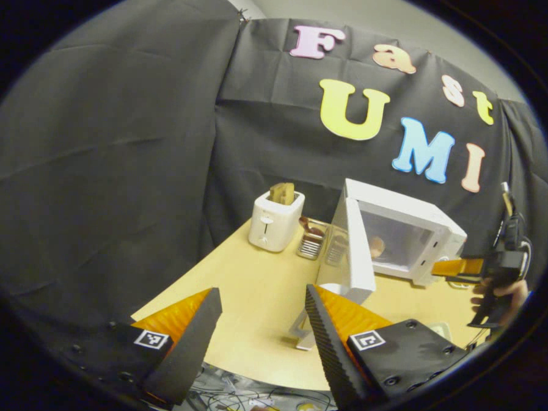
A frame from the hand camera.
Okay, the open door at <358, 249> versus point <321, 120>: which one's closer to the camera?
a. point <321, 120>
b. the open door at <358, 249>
b. the open door at <358, 249>
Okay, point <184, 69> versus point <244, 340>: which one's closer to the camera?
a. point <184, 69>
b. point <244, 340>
b. point <244, 340>
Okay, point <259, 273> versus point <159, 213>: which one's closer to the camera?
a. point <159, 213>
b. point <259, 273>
b. point <259, 273>
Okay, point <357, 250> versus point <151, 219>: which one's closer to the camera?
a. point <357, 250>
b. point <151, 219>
a. point <357, 250>
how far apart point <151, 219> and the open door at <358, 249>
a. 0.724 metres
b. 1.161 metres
a. 0.724 metres
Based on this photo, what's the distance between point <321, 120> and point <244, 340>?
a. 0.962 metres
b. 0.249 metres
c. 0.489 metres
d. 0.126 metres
a. 0.962 metres
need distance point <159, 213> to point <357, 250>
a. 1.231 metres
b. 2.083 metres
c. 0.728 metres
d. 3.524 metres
c. 0.728 metres
